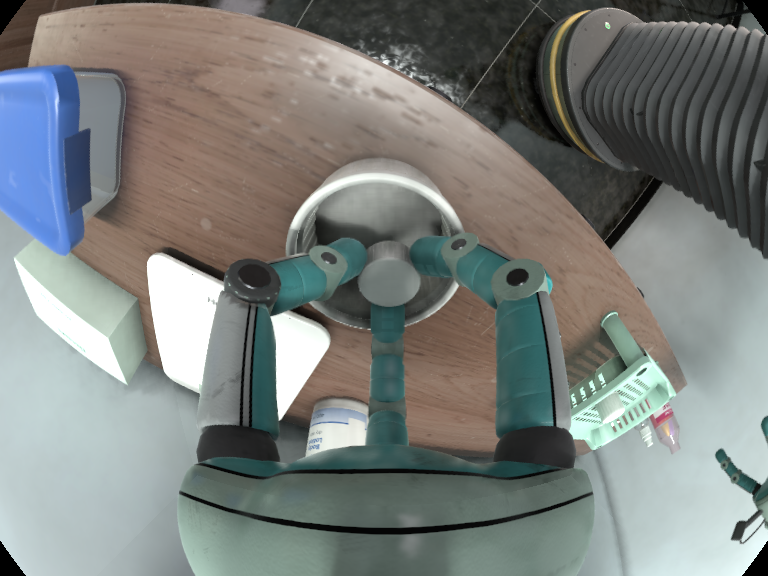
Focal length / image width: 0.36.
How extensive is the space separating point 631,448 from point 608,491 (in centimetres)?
17.9

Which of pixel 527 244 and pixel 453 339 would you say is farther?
pixel 453 339

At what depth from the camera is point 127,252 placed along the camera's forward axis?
6.96 inches

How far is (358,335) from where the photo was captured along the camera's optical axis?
233mm

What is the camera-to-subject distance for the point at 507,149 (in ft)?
0.445

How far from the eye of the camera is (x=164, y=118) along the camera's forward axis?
4.52 inches

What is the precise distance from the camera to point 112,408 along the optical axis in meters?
0.220

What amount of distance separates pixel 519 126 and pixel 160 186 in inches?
39.97

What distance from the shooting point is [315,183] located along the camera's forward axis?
0.152m

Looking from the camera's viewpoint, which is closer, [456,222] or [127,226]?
[456,222]

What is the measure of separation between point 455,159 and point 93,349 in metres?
0.396

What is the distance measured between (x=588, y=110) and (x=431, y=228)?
0.754 m

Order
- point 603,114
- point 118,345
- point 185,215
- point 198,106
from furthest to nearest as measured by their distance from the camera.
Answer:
point 603,114 → point 118,345 → point 185,215 → point 198,106

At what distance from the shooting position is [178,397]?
0.980 ft

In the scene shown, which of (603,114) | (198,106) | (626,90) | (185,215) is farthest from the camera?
(603,114)

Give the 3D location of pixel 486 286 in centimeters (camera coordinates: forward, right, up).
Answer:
(8.6, 3.3, 0.0)

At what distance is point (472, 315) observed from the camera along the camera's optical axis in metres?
0.217

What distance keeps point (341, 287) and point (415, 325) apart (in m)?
0.082

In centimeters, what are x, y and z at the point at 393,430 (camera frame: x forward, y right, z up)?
(10.8, 0.4, -6.1)

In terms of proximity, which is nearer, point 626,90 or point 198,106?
point 198,106

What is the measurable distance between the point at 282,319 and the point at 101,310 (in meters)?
0.208

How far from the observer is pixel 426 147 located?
0.454 feet

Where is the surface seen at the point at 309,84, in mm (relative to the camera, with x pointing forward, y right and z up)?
(115, -39, 108)
